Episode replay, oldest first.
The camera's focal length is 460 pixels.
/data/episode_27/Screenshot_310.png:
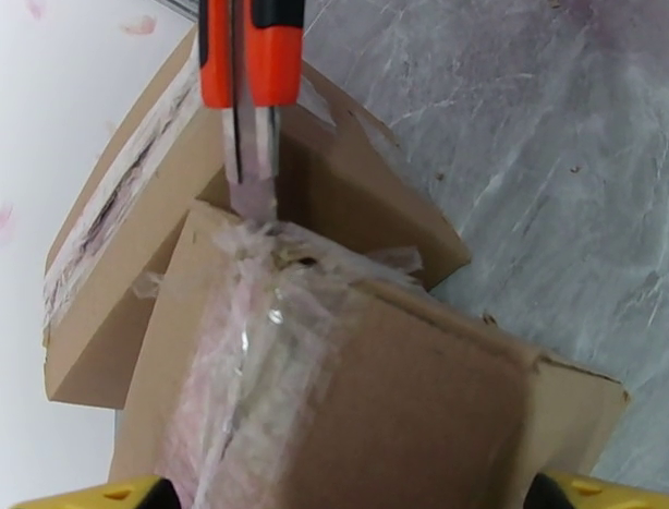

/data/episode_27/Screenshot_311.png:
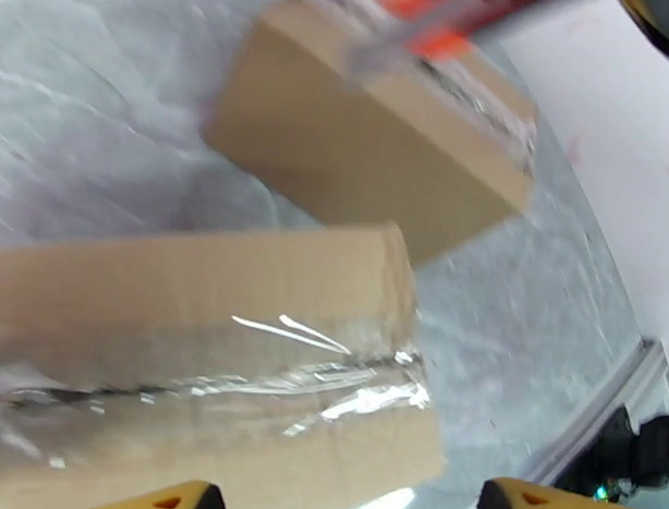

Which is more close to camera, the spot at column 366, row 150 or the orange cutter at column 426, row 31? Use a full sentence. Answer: Looking at the spot at column 366, row 150 and the orange cutter at column 426, row 31, the camera sits closer to the orange cutter at column 426, row 31.
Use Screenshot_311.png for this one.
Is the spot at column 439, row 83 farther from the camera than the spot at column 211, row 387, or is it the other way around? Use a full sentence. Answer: When the spot at column 439, row 83 and the spot at column 211, row 387 are compared by camera distance, the farther is the spot at column 439, row 83.
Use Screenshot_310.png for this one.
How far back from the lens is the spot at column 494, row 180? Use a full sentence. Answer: From the lens, the spot at column 494, row 180 is about 26.2 cm away.
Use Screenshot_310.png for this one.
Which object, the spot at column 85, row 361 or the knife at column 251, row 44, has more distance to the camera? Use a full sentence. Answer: Ranking the spot at column 85, row 361 and the knife at column 251, row 44 by depth, the farther comes out as the spot at column 85, row 361.
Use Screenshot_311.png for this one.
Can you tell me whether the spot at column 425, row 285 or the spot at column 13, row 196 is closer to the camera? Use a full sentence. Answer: When the spot at column 425, row 285 and the spot at column 13, row 196 are compared by distance to the camera, the closer is the spot at column 13, row 196.
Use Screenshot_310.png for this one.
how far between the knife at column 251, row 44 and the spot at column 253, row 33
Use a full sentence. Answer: The direct distance between the knife at column 251, row 44 and the spot at column 253, row 33 works out to 0.3 cm.
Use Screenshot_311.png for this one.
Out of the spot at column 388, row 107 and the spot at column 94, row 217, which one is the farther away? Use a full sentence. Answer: Of the spot at column 388, row 107 and the spot at column 94, row 217, the one farther from the camera is the spot at column 94, row 217.
